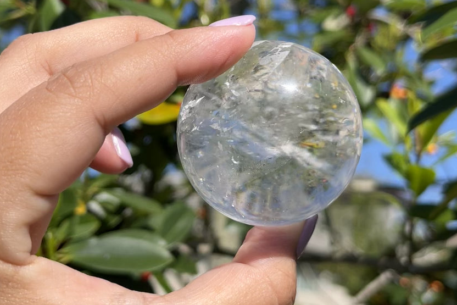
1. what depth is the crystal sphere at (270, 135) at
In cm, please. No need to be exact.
19 centimetres
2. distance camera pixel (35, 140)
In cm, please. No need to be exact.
16 centimetres
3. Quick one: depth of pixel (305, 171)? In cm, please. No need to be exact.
19 centimetres
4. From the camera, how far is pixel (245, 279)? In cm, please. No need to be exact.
19 centimetres
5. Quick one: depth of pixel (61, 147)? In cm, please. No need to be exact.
16 centimetres
